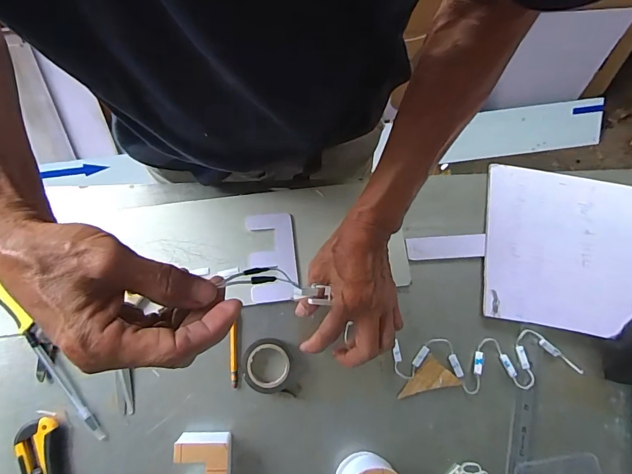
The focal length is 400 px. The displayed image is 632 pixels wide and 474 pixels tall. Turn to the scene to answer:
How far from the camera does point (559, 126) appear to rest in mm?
1410

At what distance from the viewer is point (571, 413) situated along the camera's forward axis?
19.77 inches

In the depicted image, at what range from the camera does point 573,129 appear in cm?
141.9

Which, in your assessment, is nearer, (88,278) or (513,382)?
(88,278)

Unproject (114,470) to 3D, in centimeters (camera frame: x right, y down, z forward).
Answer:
(-22.5, 26.0, 42.2)

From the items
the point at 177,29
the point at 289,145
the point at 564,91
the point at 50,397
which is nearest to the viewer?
the point at 177,29

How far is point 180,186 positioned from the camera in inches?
19.99

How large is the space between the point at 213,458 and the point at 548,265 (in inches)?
18.22

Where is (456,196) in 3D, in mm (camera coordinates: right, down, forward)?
(184, -53, 544)

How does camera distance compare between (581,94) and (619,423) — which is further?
(581,94)

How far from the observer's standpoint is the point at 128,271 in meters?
0.21

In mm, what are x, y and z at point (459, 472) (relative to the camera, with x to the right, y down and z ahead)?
(161, 268, 465)

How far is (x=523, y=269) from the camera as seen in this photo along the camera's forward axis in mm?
524

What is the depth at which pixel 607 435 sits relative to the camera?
0.51 m

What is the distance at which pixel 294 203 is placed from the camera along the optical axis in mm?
507

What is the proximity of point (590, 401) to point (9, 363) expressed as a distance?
2.291 feet

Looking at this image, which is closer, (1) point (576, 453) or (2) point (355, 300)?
(2) point (355, 300)

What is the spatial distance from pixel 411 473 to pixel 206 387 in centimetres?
25.3

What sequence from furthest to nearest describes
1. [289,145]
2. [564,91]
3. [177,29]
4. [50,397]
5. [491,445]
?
[564,91] > [491,445] > [50,397] > [289,145] > [177,29]

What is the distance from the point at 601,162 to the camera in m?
1.48

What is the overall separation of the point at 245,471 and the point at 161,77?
408 millimetres

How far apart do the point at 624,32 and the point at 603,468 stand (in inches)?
53.44

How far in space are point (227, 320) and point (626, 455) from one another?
538 mm
